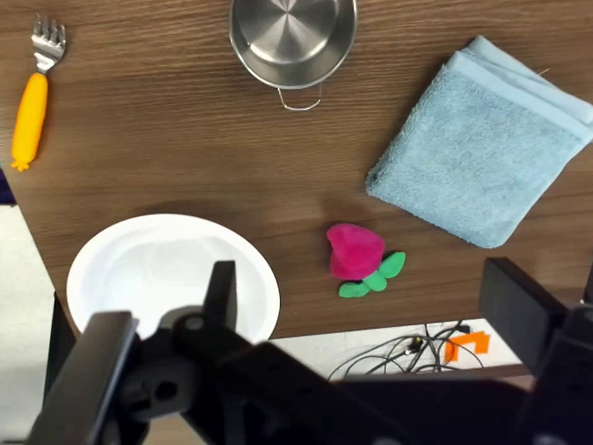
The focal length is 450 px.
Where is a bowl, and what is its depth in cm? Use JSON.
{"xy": [152, 266], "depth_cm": 49.5}
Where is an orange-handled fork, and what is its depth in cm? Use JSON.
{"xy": [29, 117], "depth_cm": 41.2}
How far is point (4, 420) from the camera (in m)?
1.78
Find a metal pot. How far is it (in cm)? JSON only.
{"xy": [293, 41], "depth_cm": 38.6}
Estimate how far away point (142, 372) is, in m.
0.10
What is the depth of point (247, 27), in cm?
38.0
